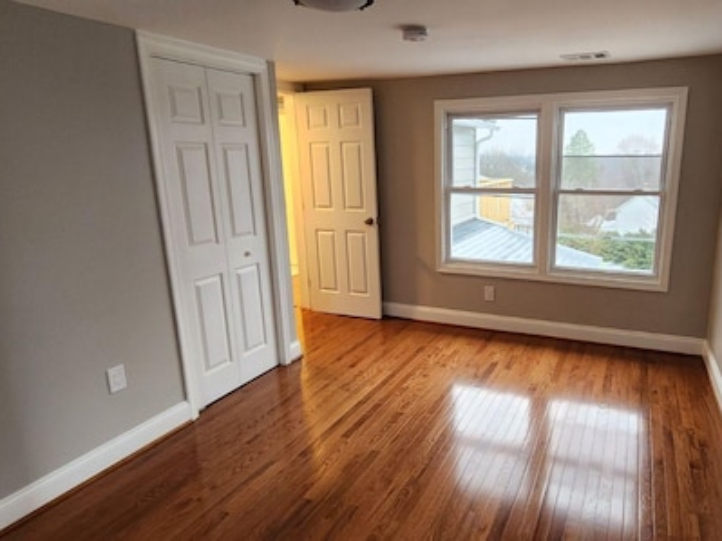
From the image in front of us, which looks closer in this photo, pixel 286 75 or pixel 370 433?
pixel 370 433

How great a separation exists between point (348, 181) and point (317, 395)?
74.7 inches

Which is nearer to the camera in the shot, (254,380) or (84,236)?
(84,236)

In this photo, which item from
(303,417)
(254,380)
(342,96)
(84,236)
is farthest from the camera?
(342,96)

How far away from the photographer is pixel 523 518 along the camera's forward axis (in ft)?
6.33

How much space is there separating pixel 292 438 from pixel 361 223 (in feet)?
6.94

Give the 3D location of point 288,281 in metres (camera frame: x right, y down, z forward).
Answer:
(-0.48, 0.08, 3.58)

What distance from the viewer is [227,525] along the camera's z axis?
2115 mm

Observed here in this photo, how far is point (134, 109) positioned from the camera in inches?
102

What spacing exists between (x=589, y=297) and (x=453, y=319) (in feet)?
3.84

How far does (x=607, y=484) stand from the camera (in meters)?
2.06

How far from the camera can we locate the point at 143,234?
8.76 ft

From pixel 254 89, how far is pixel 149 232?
44.6 inches

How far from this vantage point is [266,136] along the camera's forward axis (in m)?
3.27

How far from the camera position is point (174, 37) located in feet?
8.77

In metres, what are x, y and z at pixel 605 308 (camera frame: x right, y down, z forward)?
(1.87, 0.29, 3.55)

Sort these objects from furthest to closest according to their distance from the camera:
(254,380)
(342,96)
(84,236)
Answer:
(342,96), (254,380), (84,236)

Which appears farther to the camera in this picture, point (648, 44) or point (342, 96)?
point (342, 96)

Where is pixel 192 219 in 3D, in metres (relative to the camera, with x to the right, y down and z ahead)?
(-0.90, -0.28, 2.94)

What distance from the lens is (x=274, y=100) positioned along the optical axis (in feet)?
10.9

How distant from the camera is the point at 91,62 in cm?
239

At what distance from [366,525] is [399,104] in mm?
3143

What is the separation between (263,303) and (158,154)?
3.84ft
